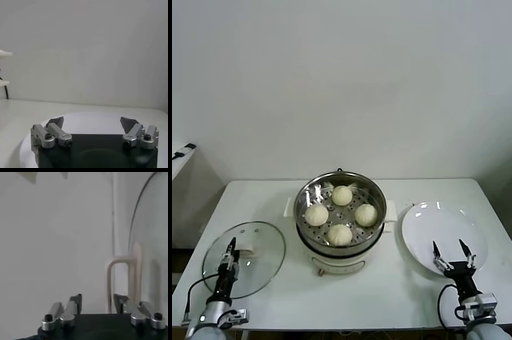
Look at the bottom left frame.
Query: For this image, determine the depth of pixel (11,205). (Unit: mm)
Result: 574mm
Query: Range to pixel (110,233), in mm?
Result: 579mm
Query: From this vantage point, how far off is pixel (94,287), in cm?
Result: 61.2cm
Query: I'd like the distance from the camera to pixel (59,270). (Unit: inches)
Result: 23.9in
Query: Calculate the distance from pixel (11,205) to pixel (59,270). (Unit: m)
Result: 0.274m
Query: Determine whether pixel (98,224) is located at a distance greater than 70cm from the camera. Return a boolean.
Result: False
